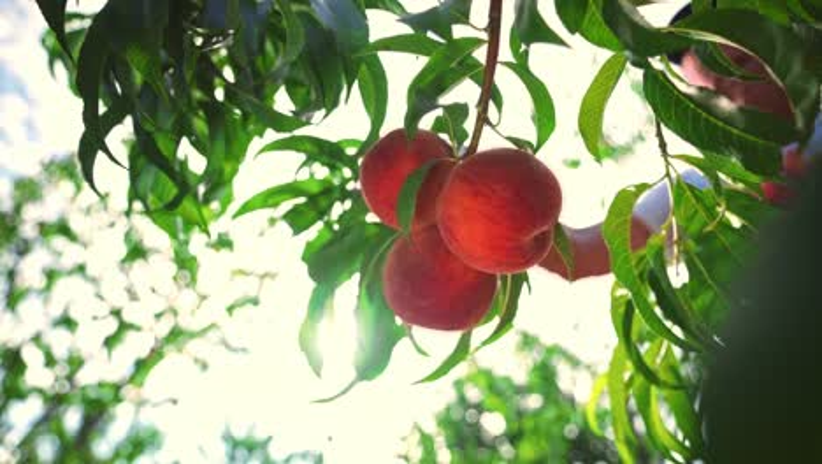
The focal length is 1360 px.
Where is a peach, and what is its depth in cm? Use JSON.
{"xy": [499, 210], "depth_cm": 82.1}
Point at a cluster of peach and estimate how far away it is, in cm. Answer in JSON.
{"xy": [457, 225], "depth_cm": 81.9}
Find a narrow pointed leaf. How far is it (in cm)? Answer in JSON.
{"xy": [599, 104], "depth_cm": 82.7}
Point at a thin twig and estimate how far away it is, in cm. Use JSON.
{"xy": [670, 190], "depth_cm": 87.4}
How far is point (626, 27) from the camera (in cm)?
67.2
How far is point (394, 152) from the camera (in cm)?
85.0
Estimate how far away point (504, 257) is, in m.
0.823
